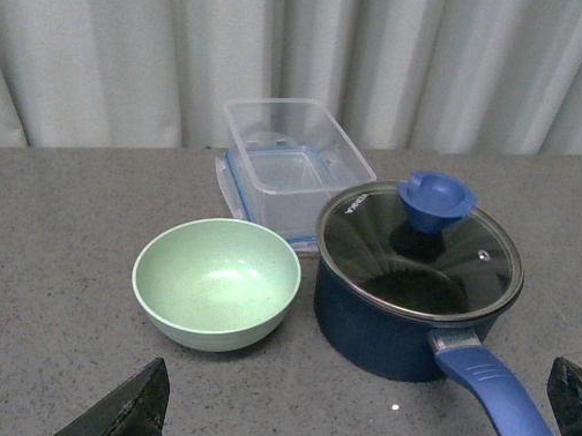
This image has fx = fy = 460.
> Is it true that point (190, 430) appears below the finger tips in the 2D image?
Yes
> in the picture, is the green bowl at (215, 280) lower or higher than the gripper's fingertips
Higher
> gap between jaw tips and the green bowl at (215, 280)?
Approximately 34 centimeters
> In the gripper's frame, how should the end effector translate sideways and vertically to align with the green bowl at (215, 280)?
10 centimeters to the left, 16 centimeters down
